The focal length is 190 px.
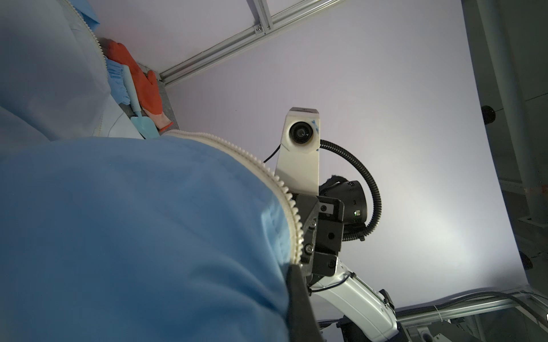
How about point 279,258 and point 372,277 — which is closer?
point 279,258

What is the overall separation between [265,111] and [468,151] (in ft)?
2.177

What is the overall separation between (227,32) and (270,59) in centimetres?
14.9

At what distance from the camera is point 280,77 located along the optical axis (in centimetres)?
64.6

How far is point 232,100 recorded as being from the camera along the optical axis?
676 millimetres

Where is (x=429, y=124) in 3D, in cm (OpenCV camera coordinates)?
(48.5, -13.2, 61.2)

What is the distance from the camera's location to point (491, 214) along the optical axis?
62.6cm

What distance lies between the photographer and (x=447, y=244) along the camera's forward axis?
2.156ft

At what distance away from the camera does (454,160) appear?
61.9 centimetres

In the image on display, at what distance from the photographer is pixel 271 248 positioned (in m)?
0.078

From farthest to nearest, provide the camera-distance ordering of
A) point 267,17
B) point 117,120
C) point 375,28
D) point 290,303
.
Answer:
point 375,28
point 267,17
point 117,120
point 290,303

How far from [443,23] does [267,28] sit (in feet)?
1.709

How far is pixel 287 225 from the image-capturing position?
89mm

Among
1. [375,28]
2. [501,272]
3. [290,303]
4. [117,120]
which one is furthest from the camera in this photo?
[501,272]

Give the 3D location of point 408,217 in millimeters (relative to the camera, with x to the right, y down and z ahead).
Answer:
(451, 157, 662)

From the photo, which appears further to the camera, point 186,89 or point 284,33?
point 186,89

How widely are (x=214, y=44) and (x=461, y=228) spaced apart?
3.277 feet

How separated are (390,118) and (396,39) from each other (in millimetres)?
221

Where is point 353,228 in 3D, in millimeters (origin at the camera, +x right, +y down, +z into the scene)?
(94, 69, 236)

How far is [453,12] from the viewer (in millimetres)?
559

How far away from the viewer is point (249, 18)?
57.4 cm

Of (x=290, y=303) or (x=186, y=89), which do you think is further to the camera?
(x=186, y=89)

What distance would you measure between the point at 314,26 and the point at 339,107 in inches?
9.76
